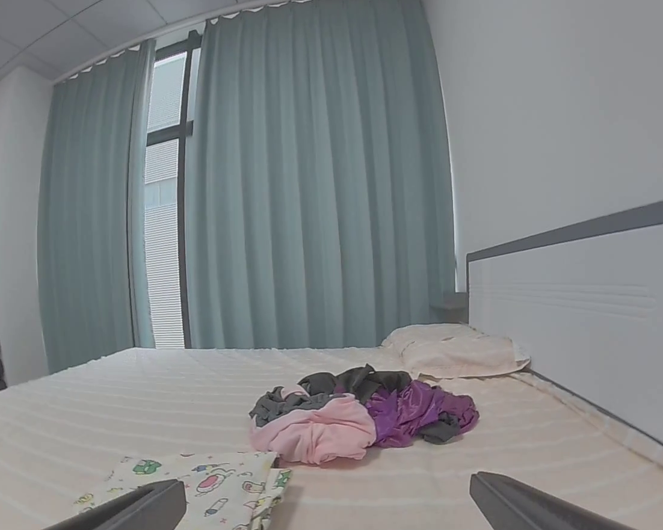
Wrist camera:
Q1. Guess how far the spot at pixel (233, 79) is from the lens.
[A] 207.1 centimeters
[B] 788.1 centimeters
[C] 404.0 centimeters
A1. [A] 207.1 centimeters

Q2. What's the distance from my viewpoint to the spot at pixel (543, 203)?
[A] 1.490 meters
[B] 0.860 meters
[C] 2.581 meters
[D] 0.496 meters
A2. [B] 0.860 meters

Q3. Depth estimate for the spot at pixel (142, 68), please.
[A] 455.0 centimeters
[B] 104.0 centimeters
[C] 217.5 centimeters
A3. [C] 217.5 centimeters

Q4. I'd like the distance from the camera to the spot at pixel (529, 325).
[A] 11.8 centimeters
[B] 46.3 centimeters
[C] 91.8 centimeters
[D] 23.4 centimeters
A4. [C] 91.8 centimeters

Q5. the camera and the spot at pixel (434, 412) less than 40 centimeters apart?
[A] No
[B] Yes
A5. [A] No

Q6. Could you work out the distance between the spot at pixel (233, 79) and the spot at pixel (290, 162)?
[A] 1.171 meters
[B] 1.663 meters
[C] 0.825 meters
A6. [C] 0.825 meters

